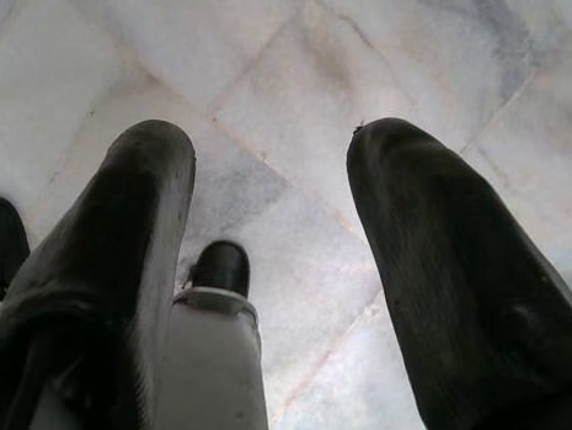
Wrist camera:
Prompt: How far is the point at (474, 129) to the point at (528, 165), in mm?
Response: approx. 87 mm

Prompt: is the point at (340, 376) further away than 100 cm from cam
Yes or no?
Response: no

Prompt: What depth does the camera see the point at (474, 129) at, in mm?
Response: approx. 649 mm

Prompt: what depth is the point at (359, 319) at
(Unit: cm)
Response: approx. 65.0 cm

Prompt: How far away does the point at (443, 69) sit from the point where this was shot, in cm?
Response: approx. 63.8 cm

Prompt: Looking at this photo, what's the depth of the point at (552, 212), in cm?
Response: approx. 66.8 cm

